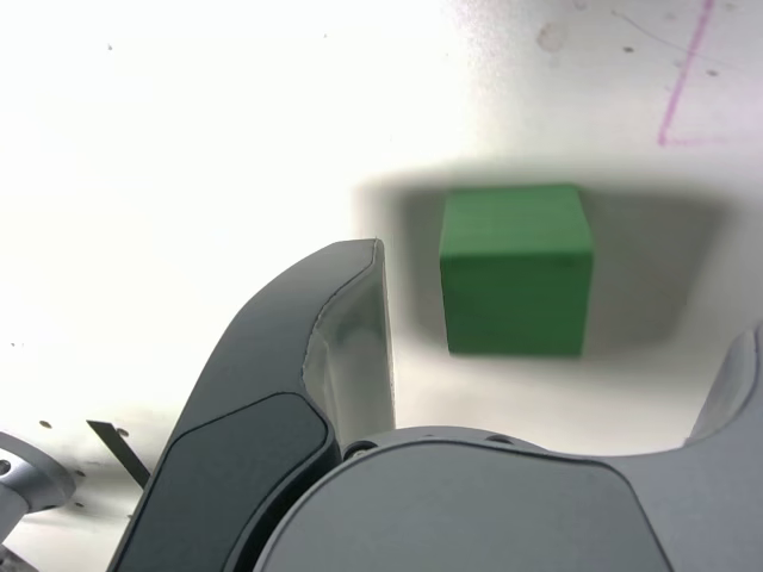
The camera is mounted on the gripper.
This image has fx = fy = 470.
To fit around the green cube at 515,244, the fingers should spread 1.5 in.
The range from the camera to the green cube at 515,244 is 5.0 in.
